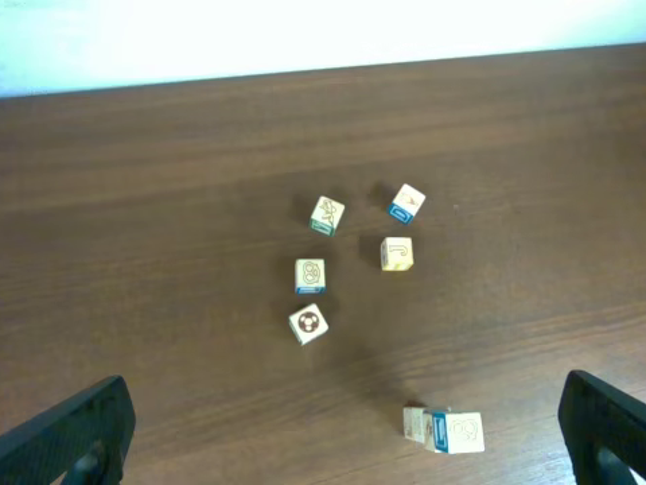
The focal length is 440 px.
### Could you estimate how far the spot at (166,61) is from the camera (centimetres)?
53.4 cm

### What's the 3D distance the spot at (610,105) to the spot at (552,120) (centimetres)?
11.1 cm

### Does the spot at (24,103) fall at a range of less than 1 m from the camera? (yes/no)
yes

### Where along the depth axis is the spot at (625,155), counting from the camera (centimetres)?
60.4 cm

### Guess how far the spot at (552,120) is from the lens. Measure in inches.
24.0 in

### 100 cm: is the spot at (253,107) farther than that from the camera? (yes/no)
no

